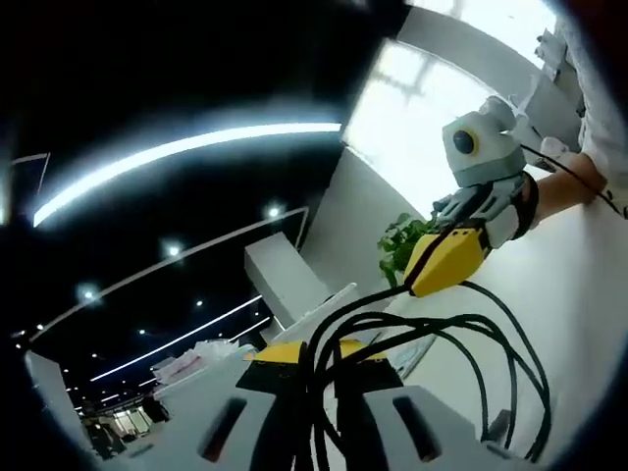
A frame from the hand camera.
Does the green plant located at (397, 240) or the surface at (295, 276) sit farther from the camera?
The surface at (295, 276), by depth.
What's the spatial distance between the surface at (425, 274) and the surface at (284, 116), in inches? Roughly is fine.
102 in or so.
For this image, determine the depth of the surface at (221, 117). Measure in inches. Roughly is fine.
That's 67 in.
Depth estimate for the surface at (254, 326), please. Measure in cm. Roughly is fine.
The surface at (254, 326) sits about 517 cm away.
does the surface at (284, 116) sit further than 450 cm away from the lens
no
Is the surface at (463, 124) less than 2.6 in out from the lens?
no
